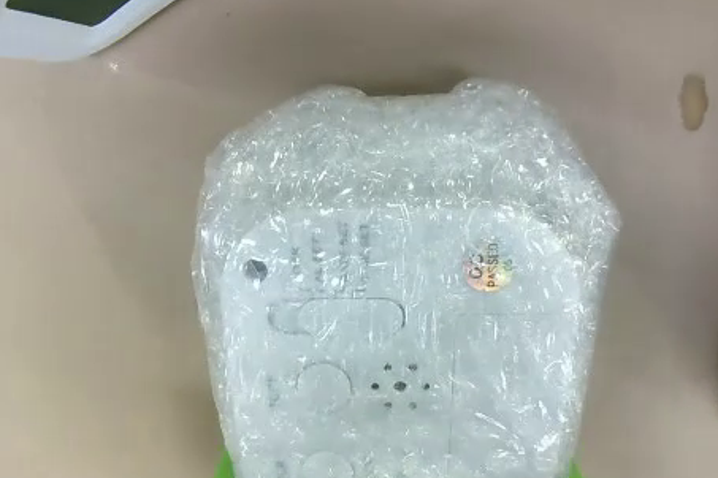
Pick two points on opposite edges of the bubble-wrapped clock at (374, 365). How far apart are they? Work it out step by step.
True size ≈ 7.1 cm
Edge pixels: (210, 363), (588, 368)
Size in the image = sqrt((588 - 210)^2 + (368 - 363)^2) = 378 px
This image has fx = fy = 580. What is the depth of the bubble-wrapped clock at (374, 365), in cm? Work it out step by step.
Depth = focal length * true size / size in the image = 580 * 7.1 / 378 = 10.9 cm
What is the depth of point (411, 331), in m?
0.099
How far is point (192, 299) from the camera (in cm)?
16.2
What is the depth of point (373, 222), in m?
0.094
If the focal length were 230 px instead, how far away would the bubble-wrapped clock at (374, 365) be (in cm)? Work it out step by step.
Depth = focal length * true size / size in the image = 230 * 7.1 / 378 = 4.3 cm
